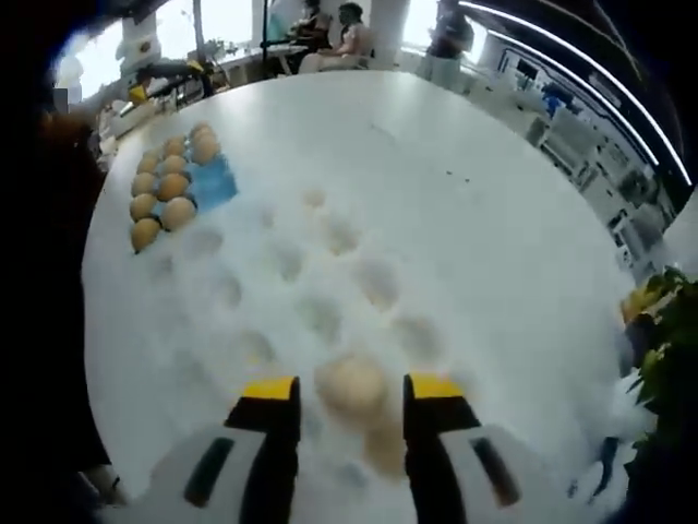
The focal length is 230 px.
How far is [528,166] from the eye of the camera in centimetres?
39.4

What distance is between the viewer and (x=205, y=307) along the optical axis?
0.469ft

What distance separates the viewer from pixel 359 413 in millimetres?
128

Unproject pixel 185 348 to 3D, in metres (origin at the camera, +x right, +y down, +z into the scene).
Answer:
(-0.120, 0.057, 0.127)

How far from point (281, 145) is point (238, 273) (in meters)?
0.226

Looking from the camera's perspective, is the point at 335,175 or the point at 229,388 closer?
the point at 229,388

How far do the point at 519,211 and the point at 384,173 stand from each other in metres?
0.226

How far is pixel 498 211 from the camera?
0.272 meters

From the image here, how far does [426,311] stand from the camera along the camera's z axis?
18.4 cm

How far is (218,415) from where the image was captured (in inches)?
4.49

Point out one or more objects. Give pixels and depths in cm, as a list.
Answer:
- white tray (327, 317): 15.5 cm

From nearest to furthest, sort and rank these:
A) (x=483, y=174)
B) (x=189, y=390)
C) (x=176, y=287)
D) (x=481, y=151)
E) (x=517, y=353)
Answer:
(x=189, y=390) → (x=176, y=287) → (x=517, y=353) → (x=483, y=174) → (x=481, y=151)

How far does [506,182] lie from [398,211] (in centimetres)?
25.6

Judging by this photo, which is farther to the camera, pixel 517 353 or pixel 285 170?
pixel 285 170

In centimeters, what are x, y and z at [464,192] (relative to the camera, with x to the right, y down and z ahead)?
(15.5, -10.6, 27.8)

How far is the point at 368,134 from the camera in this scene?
1.074 feet

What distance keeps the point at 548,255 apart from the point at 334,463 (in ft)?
1.184

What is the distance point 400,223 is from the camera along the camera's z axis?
232 millimetres
